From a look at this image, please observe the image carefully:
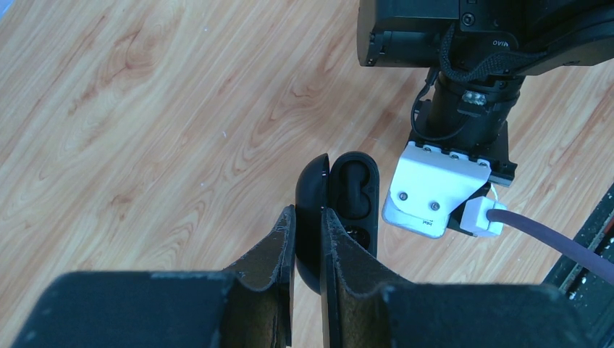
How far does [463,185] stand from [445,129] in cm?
6.5

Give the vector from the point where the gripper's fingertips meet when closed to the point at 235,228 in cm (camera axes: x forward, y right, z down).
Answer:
(21.9, -8.9, 4.3)

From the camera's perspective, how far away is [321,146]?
370mm

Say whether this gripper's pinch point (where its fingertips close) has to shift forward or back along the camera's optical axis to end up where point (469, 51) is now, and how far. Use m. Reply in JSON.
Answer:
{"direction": "forward", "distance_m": 0.046}

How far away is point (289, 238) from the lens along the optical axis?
0.104 m

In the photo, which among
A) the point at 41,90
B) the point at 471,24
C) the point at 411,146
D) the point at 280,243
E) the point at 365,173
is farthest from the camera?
the point at 41,90

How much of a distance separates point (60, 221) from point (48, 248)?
0.114ft

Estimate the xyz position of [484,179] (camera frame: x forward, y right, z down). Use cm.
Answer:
(19.2, 10.6, 0.1)

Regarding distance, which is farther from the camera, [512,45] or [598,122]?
[598,122]

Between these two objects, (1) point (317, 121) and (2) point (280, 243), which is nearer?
(2) point (280, 243)

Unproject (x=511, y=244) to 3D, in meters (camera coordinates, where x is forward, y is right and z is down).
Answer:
(0.370, 0.238, 0.081)

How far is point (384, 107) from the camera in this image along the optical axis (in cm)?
37.0

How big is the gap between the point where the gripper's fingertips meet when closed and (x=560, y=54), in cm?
14.4

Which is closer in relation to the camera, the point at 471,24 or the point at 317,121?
the point at 471,24

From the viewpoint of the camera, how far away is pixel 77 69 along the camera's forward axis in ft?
1.204

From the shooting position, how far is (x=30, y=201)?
1.201ft

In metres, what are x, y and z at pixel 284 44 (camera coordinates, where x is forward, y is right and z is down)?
(0.370, -0.034, -0.157)

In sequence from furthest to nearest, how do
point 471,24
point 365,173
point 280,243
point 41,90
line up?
1. point 41,90
2. point 471,24
3. point 365,173
4. point 280,243

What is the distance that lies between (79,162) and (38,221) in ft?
0.279

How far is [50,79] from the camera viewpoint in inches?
14.44

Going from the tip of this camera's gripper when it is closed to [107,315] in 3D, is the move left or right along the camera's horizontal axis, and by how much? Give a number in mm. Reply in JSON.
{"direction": "left", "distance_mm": 20}

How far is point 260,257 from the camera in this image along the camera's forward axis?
88 mm

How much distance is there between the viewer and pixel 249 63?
0.369 m

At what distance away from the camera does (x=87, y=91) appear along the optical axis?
36.7 centimetres

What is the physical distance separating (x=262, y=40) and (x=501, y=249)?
377mm

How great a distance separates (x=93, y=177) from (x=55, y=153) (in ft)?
0.176

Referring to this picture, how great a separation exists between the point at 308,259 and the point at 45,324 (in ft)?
0.358
